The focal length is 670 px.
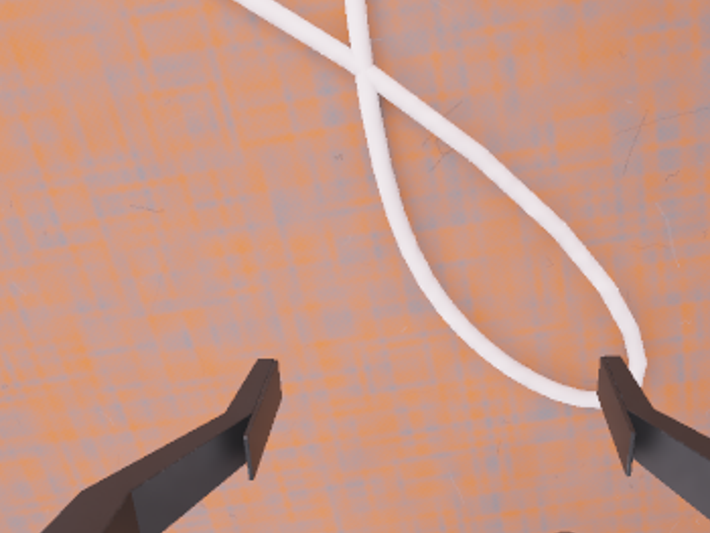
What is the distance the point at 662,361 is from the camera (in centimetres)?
22.3

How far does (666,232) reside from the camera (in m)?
0.204

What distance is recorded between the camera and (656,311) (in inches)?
8.48

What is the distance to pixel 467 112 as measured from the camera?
0.641ft

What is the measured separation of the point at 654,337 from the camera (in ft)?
0.720

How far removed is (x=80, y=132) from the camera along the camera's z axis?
0.694ft

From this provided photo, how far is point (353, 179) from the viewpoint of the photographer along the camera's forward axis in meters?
0.208

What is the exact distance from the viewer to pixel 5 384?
252 millimetres
